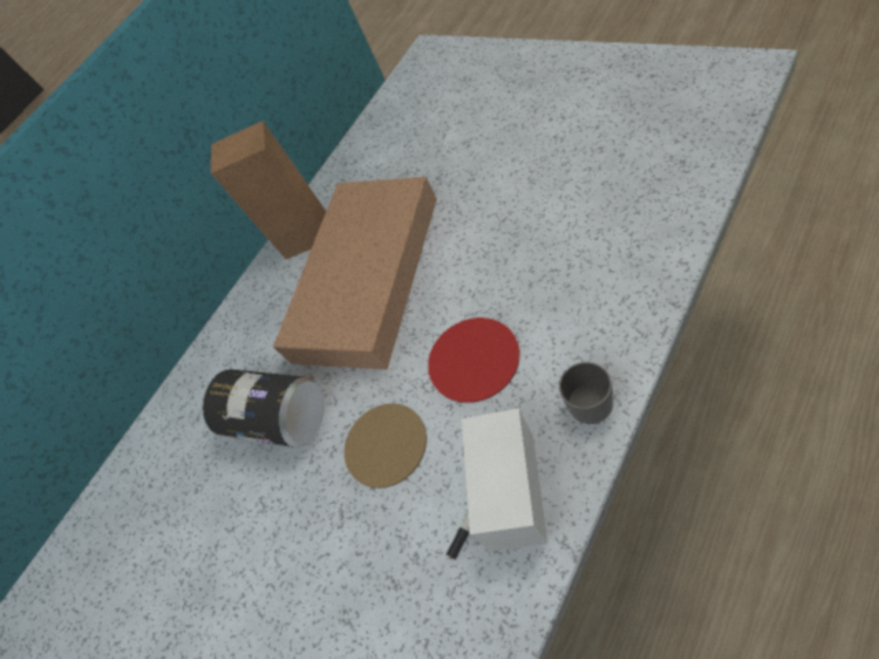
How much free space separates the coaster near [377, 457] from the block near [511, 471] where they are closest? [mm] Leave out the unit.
56
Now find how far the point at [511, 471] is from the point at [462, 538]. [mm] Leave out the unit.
88
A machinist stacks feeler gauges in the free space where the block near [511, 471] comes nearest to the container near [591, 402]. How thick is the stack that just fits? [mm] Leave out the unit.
39
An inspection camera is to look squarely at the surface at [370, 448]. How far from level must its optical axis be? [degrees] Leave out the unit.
90
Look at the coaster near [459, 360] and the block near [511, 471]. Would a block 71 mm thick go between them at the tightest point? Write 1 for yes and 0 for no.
0
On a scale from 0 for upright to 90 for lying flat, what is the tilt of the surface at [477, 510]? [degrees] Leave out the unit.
90
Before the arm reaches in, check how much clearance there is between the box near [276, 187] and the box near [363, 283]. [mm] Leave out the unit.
8
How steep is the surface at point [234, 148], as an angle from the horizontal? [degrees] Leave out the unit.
0
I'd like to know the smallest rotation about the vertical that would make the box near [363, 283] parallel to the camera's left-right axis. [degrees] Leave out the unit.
77
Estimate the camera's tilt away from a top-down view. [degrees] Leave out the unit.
37
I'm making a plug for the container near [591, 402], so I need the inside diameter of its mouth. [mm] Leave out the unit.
44
